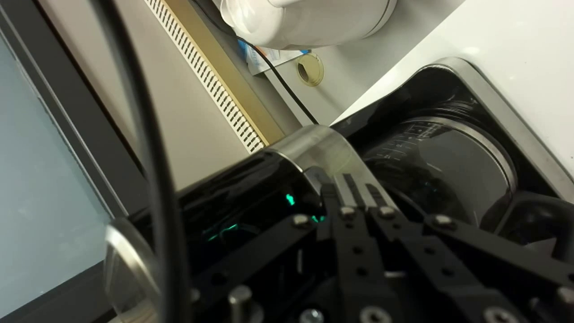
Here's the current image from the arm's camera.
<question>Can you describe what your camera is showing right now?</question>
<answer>A tilted close-up shows a black and silver coffee maker with a glass carafe on a white surface, with dark gripper parts in front and a white appliance and a roll of tape behind.</answer>
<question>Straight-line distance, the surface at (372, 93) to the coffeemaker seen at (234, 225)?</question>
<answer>About 35.0 cm.</answer>
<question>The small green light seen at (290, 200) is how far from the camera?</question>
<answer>About 17.9 cm.</answer>
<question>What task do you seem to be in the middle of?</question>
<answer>I seem to be working at a coffee maker, perhaps reaching for its glass carafe.</answer>
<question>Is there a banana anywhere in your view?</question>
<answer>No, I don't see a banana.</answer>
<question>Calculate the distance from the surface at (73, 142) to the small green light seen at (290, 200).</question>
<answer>About 47.2 cm.</answer>
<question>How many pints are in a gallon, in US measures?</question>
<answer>Eight pints</answer>
